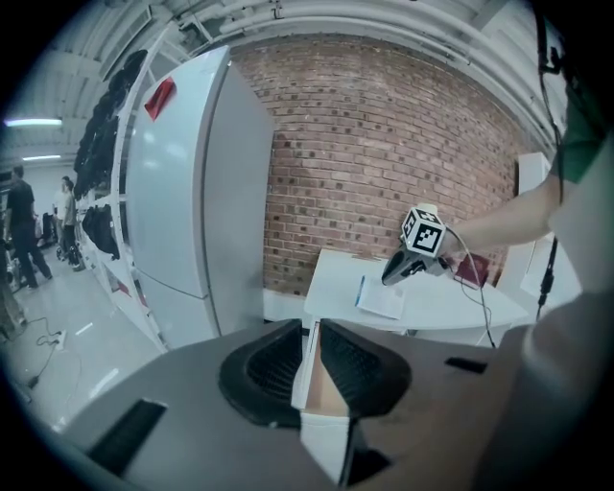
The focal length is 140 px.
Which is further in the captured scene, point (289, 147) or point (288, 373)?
point (289, 147)

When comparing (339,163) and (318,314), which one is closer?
(318,314)

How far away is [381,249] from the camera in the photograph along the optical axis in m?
0.889

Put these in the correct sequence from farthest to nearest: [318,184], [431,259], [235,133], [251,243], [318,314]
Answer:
[318,184] > [251,243] > [235,133] > [318,314] > [431,259]

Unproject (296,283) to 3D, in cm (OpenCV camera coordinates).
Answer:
(-9.3, 26.7, 103.0)

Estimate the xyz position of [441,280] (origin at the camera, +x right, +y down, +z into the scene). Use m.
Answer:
(0.746, 0.190, 0.637)

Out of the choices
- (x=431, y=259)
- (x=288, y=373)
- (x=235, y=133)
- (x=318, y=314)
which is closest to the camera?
(x=288, y=373)

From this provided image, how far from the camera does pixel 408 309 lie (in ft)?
1.326

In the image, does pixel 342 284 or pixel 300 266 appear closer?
pixel 342 284

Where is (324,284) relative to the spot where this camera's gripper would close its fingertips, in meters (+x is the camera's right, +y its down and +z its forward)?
(0.047, 0.084, 0.407)

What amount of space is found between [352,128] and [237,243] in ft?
3.017

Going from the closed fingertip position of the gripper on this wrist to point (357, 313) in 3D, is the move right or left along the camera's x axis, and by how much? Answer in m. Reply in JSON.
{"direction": "right", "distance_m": 0.127}

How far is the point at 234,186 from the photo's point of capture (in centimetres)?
50.9

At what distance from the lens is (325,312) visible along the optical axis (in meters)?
0.368

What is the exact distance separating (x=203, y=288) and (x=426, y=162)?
1.329 metres

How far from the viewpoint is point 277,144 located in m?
0.795

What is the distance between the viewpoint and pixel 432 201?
0.758m

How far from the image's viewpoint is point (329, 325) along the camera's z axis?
89 millimetres

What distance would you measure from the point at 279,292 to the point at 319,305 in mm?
745

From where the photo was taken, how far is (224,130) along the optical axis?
364 mm

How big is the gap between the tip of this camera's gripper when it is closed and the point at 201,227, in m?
0.451

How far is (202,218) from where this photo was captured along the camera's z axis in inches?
15.01

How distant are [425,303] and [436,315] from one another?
0.070m

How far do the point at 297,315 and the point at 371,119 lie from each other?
147.9 cm

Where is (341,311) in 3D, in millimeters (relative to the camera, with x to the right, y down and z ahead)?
(88, 181, 381)

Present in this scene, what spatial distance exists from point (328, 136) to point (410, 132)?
1.750 feet

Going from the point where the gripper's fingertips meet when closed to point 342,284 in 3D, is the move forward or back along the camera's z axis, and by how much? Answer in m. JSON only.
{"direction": "forward", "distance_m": 0.422}
